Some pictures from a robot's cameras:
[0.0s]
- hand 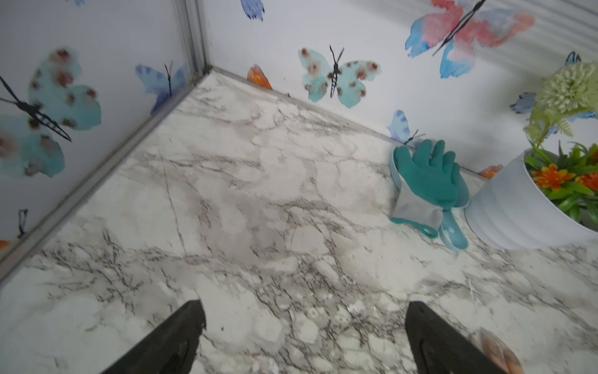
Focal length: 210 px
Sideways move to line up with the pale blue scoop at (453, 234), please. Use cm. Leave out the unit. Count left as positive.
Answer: -21.4
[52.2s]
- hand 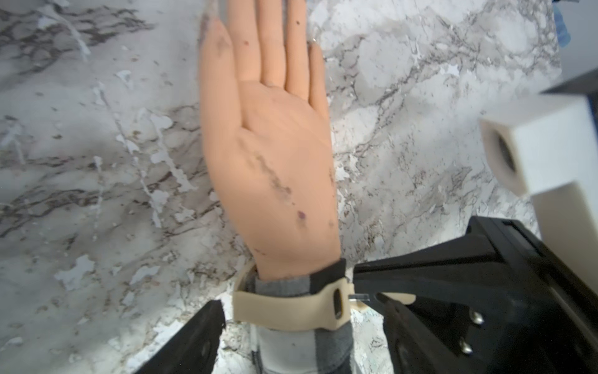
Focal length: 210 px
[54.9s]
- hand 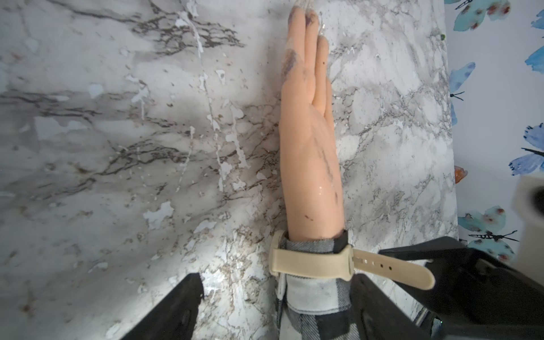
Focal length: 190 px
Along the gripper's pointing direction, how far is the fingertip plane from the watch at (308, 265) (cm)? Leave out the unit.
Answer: 2.4
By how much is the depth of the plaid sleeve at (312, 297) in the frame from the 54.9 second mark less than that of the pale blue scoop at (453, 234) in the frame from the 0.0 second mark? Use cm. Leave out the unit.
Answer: 16.4
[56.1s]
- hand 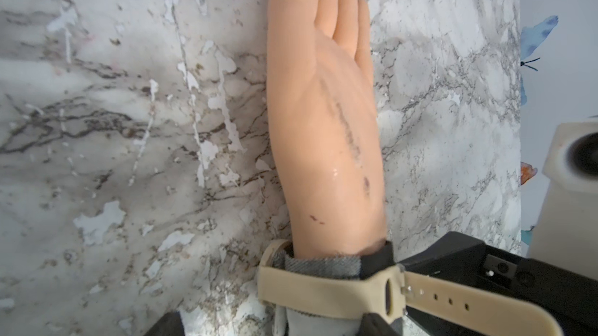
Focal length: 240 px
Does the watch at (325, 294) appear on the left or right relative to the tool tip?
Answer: right
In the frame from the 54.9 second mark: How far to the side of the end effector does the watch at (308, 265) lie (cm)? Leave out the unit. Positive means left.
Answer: -2.3
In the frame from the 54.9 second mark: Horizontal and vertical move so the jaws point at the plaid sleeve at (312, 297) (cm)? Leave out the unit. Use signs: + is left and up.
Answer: -2.6, -4.2
